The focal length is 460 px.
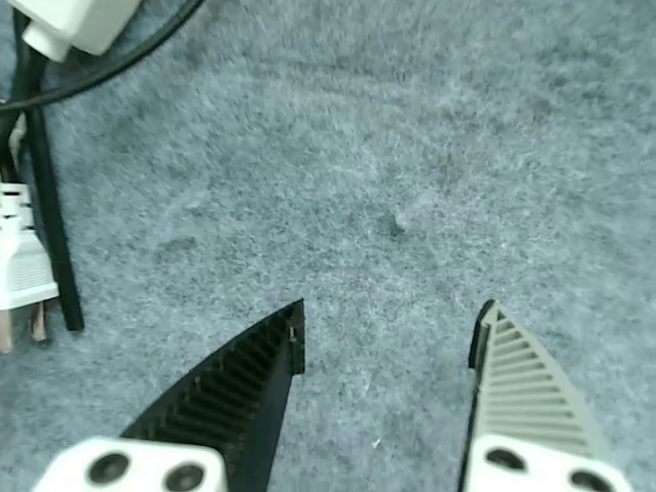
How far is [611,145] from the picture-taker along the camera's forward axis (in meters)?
0.129

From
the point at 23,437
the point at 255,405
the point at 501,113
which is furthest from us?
the point at 23,437

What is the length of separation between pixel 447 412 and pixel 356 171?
0.078 meters

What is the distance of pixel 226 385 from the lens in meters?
0.096

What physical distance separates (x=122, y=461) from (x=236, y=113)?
3.92 inches

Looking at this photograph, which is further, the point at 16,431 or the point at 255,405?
the point at 16,431

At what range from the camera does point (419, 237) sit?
0.138m

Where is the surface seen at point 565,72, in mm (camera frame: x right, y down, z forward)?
(67, -46, 128)

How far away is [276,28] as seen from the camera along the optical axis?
136 mm

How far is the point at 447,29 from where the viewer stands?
0.130 m

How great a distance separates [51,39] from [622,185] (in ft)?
0.546

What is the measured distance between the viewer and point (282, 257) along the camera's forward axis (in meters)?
0.145

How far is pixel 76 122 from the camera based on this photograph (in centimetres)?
14.8

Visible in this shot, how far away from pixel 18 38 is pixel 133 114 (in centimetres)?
4.3

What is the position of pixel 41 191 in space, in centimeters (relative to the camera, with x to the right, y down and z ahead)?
(-8.9, -1.6, 14.9)

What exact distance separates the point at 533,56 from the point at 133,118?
0.389 ft

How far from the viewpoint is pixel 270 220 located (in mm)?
144

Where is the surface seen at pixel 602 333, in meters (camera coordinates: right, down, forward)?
(0.081, 0.027, 0.134)

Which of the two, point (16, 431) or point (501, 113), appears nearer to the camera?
point (501, 113)

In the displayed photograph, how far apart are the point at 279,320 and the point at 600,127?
0.102 meters

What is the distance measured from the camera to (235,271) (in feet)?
0.483

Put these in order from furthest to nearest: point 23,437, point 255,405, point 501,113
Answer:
point 23,437 → point 501,113 → point 255,405
